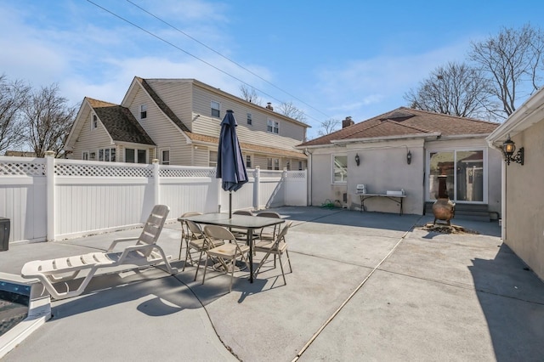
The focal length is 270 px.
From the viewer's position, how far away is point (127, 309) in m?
3.20

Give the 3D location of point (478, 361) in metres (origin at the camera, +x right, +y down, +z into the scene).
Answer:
(1.75, 1.53, 2.32)

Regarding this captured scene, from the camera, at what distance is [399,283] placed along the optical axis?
13.4ft

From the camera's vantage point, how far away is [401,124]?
42.1ft

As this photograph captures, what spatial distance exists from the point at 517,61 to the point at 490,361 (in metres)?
27.9

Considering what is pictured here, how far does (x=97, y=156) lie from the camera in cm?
1655

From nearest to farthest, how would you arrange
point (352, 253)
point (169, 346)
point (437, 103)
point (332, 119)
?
point (169, 346)
point (352, 253)
point (437, 103)
point (332, 119)

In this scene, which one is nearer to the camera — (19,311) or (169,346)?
(169,346)

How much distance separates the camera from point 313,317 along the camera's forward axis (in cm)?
305

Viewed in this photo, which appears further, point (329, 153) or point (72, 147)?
point (72, 147)

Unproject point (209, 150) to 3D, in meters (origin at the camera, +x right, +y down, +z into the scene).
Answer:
(-3.47, -1.67, 15.17)

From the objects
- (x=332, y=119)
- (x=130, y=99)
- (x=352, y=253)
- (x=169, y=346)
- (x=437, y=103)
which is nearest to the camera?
(x=169, y=346)

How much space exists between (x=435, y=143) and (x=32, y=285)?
13.0m

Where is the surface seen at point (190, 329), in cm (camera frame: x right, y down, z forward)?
(-83, 152, 279)

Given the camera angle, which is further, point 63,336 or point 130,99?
point 130,99

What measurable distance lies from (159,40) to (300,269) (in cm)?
1268

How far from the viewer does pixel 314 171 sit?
14.6 meters

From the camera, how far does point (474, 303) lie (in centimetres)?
344

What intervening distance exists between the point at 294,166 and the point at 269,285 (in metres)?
18.8

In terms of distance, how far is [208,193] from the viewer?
10.3 meters

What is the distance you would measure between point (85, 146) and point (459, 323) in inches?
793

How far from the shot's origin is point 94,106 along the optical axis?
52.0 ft

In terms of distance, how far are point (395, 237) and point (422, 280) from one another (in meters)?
3.17
